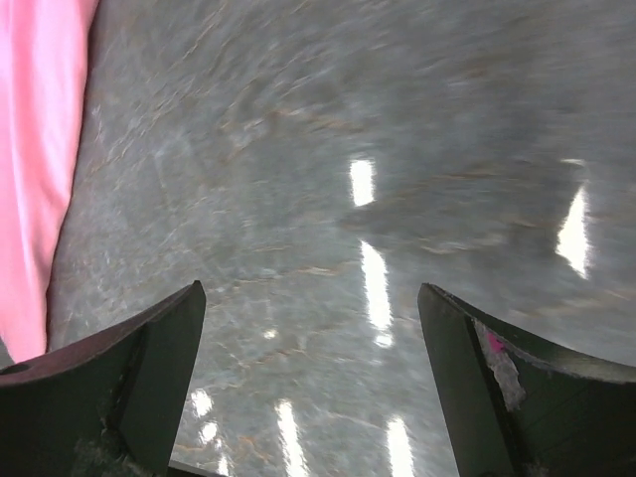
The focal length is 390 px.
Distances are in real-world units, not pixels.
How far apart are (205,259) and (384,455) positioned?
0.161 meters

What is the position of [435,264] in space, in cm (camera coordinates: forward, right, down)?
(18.6, 5.7, 1.2)

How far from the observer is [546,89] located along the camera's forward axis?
15.0cm

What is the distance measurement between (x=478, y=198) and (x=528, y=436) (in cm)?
11.5

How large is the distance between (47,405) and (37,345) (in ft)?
1.242

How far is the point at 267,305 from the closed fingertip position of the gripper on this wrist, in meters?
0.095

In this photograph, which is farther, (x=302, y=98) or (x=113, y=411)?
(x=302, y=98)

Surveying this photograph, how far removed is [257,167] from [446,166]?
100 millimetres

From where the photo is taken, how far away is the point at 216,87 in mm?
216

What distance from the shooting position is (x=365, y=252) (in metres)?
0.201

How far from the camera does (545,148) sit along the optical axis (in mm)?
155

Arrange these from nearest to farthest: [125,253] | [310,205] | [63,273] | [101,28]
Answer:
[310,205]
[101,28]
[125,253]
[63,273]

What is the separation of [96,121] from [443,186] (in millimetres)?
234

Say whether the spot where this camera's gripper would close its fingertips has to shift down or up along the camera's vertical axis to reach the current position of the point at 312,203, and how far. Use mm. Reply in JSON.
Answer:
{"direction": "up", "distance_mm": 40}

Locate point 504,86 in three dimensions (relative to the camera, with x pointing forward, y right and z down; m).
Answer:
(0.156, 0.076, -0.062)

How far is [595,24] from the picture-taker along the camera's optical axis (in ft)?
0.456

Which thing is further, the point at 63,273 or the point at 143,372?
the point at 63,273

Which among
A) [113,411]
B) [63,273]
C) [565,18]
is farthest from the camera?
[63,273]

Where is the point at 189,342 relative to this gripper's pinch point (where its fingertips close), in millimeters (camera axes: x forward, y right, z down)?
(-19, -41, 14)

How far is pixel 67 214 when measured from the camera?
305 millimetres

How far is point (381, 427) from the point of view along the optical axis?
22.3cm

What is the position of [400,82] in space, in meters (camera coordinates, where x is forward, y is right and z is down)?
(0.173, 0.038, -0.070)

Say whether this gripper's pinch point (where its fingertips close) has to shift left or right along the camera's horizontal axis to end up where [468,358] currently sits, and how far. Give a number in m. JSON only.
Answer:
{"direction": "right", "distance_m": 0.043}

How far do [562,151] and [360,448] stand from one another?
0.194 meters

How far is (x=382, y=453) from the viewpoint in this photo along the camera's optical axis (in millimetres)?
227

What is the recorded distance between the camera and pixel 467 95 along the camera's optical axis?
0.534 ft

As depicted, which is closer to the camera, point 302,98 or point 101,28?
point 302,98
